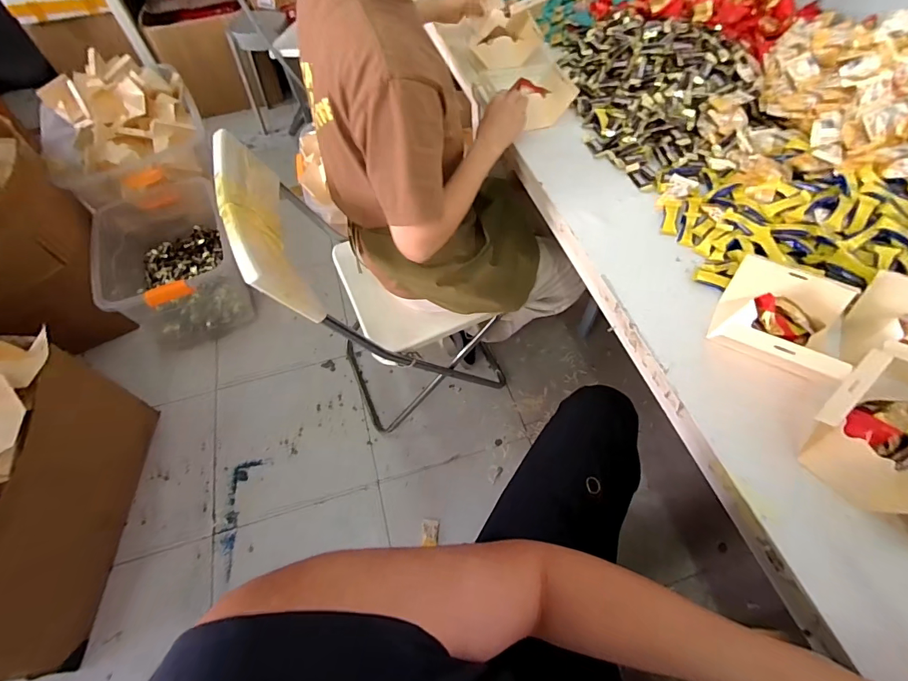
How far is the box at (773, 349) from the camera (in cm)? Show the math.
Endpoints: (710, 320), (852, 368)
True size ≈ 18.9 cm
Apparent size = √((852 − 710)² + (368 − 320)²) = 150 px
Focal length ≈ 420 px
Depth = focal length × true size ÷ apparent size = 420 × 18.9 ÷ 150 = 52.9 cm
